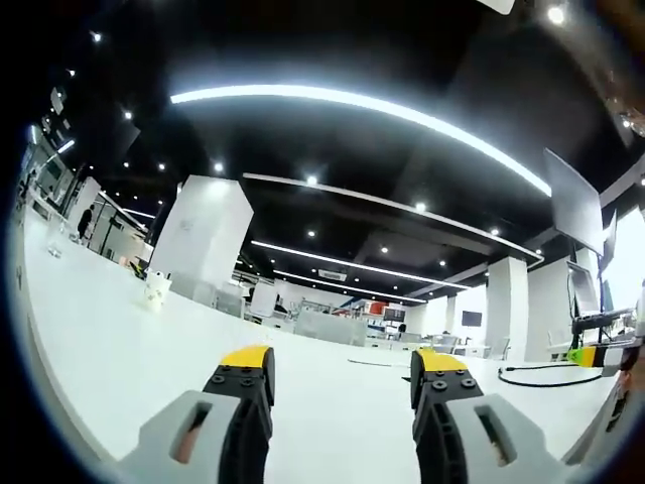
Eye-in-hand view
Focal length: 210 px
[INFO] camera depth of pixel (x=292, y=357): 17.1 inches
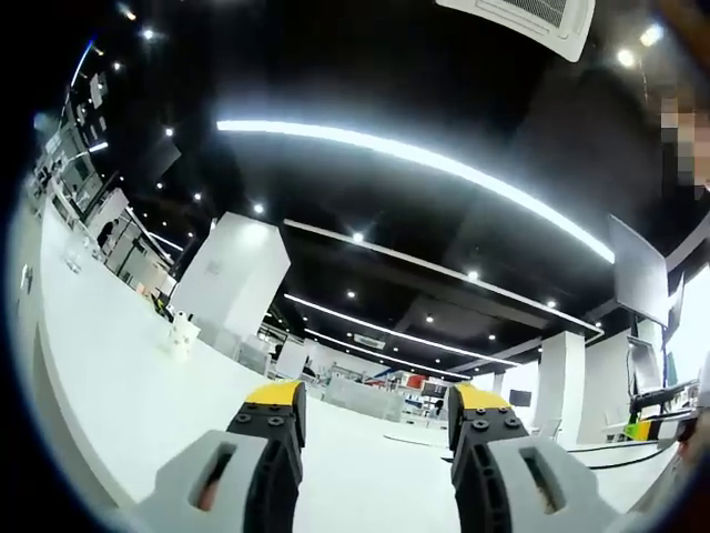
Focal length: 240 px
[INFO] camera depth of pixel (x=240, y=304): 101.0 inches
